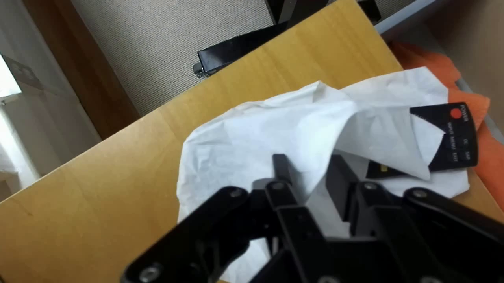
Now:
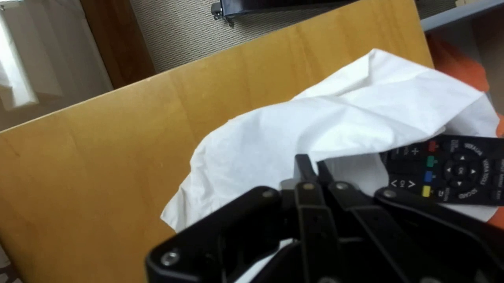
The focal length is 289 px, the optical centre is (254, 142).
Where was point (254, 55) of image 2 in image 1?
[232, 78]
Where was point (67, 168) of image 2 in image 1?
[77, 217]
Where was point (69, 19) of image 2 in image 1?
[65, 106]
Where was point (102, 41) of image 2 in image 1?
[98, 119]
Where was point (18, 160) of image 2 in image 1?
[30, 219]
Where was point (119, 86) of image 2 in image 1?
hidden
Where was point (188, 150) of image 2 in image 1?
hidden
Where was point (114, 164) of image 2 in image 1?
[121, 204]
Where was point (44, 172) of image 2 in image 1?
[56, 226]
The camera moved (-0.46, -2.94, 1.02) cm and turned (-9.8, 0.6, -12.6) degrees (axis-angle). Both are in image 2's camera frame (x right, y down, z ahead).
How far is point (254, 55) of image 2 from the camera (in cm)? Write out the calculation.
Match in image 1: (232, 78)
Lens distortion: small
Without the rotation = (232, 78) rotated by (9.8, -0.6, 12.6) degrees = (249, 20)
Parallax in y = 20 - 55 = -35 px
Pixels from centre = 20 - 142 = -122 px
Depth = (focal length * move down - pixels from centre * move ahead) / parallax = (289 * (-2.94) - (-122) * 1.02) / (-35) = (-849.66 - (-124.44)) / (-35) = -725.22 / (-35) = 20.7 cm
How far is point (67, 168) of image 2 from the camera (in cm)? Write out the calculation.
Match in image 1: (77, 217)
Lens distortion: small
Without the rotation = (77, 217) rotated by (9.8, -0.6, 12.6) degrees = (69, 127)
Parallax in y = 127 - 168 = -41 px
Pixels from centre = 127 - 142 = -15 px
Depth = (focal length * move down - pixels from centre * move ahead) / parallax = (289 * (-2.94) - (-15) * 1.02) / (-41) = (-849.66 - (-15.3)) / (-41) = -834.36 / (-41) = 20.4 cm
